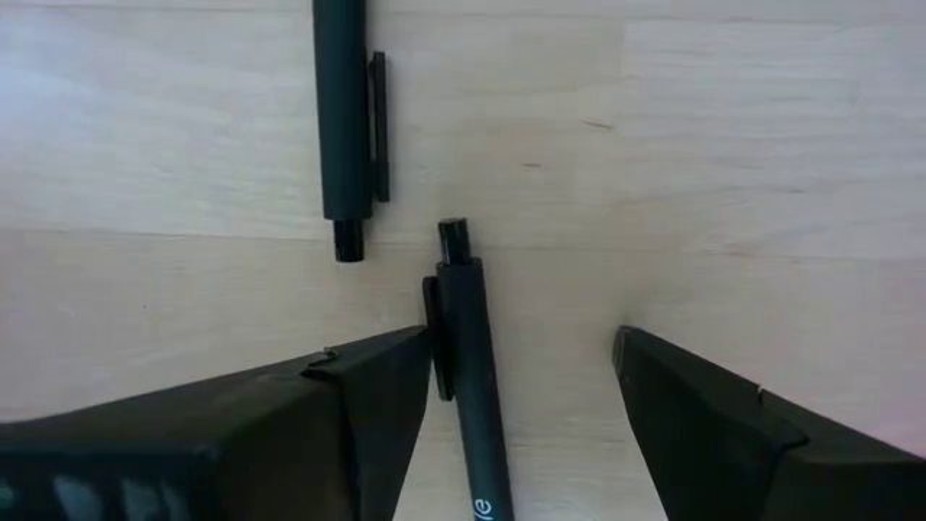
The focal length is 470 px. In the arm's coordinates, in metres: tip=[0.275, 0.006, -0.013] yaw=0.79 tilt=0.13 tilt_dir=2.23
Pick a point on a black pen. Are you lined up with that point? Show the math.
Black pen: at (473, 391)
Spot straight below the gripper: (509, 344)
Error right in the picture ≈ -0.009 m
Error up in the picture ≈ -0.010 m
Picture right, in the arm's axes = (cos(yaw), sin(yaw)) = (cos(0.79), sin(0.79)) = (0.704, 0.710)
Picture up, in the arm's axes = (-sin(yaw), cos(yaw)) = (-0.710, 0.704)
Move = error right * picture right + error up * picture up = -0.009 * (0.704, 0.710) + (-0.010) * (-0.710, 0.704) = (0.001, -0.013) m
Target = tip + move = (0.275, 0.006) + (0.001, -0.013) = (0.276, -0.007) m
Length of the move = sqrt(0.001^2 + (-0.013)^2) = 0.013 m
Lined up (within 0.02 m)? 0.013 < 0.02, so yes
